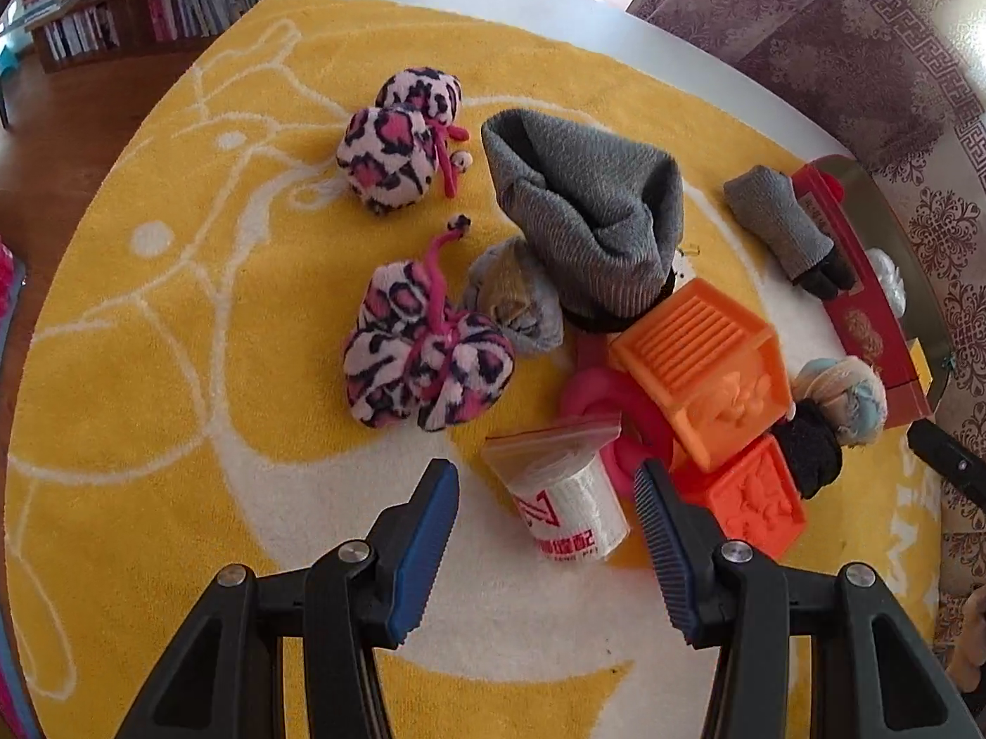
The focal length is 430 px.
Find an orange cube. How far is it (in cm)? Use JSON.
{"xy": [702, 354], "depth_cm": 15.9}
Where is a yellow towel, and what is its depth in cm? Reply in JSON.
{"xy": [186, 437], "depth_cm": 13.3}
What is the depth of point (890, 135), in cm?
43.2
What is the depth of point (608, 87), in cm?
29.9
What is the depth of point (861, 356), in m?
0.298
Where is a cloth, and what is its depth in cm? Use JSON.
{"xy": [593, 199], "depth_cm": 13.6}
